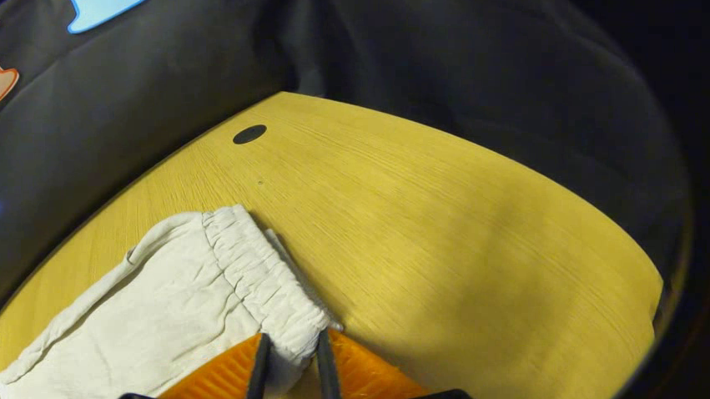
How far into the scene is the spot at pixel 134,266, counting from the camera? 182 millimetres or so.
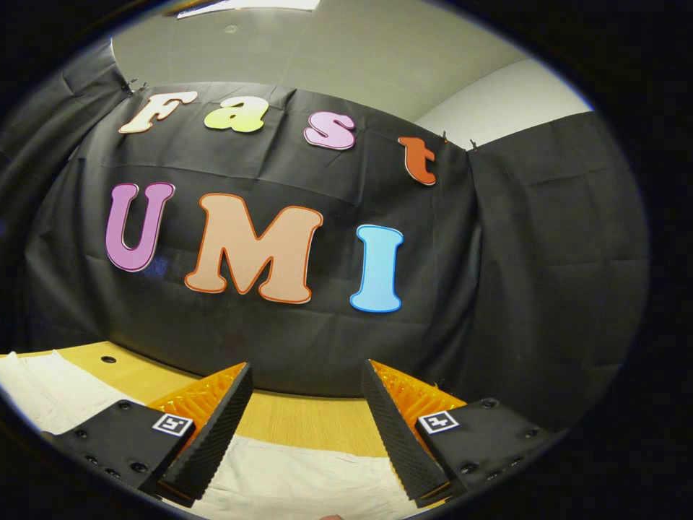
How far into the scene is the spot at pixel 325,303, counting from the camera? 667 millimetres or so.
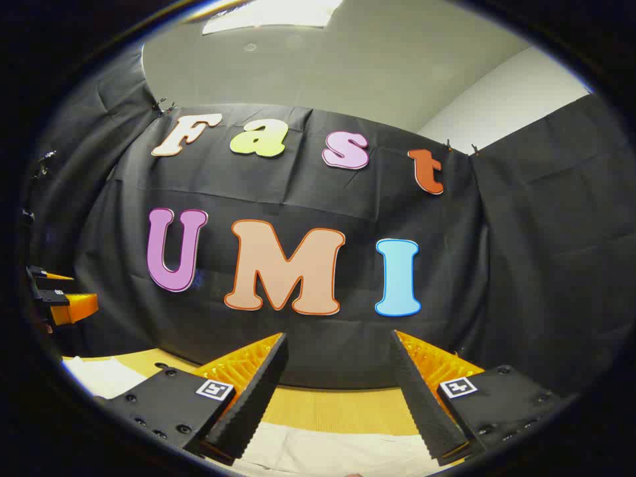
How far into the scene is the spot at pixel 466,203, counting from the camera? 839 millimetres or so.
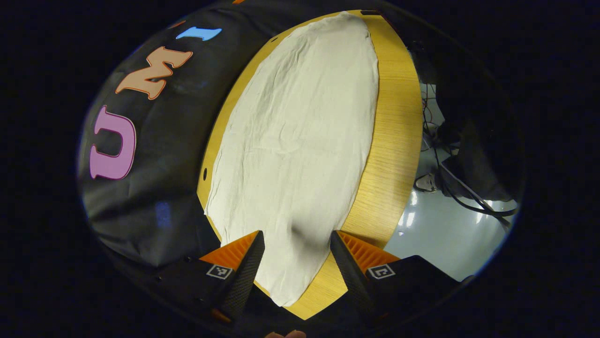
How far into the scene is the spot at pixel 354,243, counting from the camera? 111 millimetres or so.
